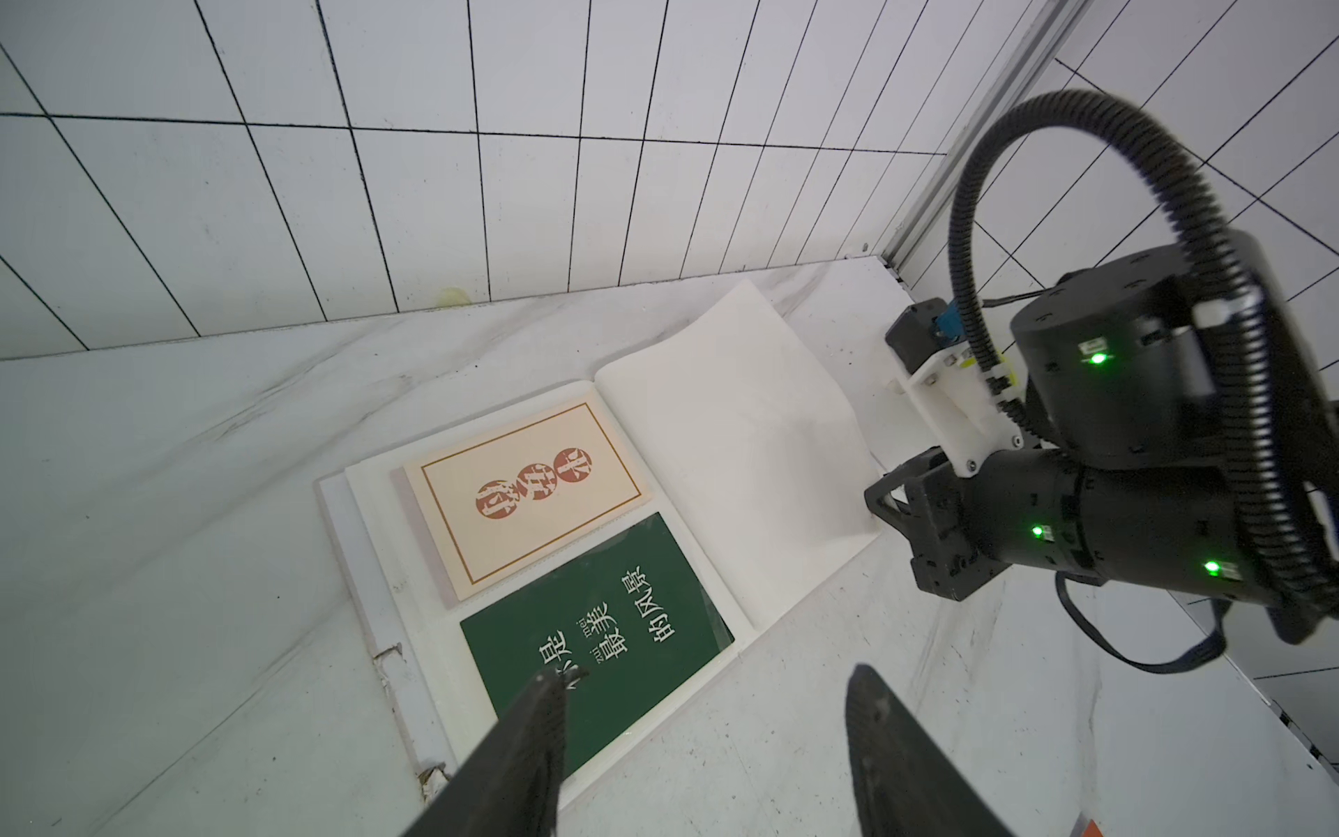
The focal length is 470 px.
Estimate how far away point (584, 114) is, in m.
0.371
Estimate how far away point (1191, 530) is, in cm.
16.5
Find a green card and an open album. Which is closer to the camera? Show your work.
Green card: pixel (602, 637), depth ≈ 29.6 cm
Open album: pixel (740, 449), depth ≈ 40.9 cm
Depths: 29.6 < 40.9
Answer: green card
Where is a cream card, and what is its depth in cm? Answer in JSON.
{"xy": [521, 492], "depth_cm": 33.1}
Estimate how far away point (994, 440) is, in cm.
25.6
